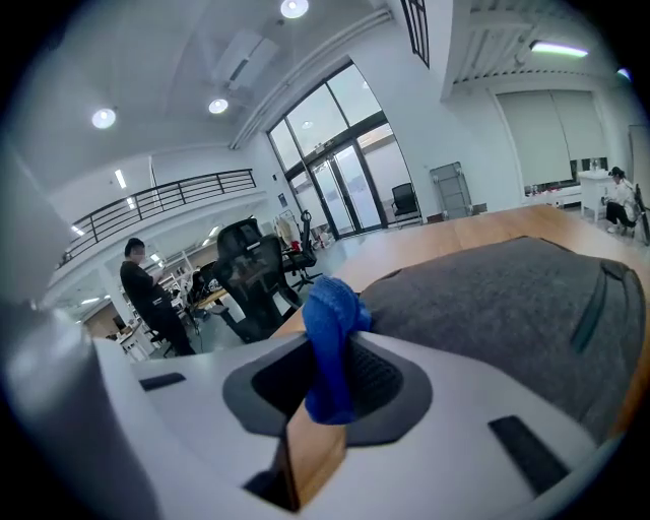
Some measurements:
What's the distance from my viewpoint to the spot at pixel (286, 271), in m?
2.15

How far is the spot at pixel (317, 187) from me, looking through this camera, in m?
4.49

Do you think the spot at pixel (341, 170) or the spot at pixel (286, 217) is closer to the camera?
spot at pixel (341, 170)

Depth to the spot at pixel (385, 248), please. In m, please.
0.66

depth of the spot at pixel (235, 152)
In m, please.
4.73

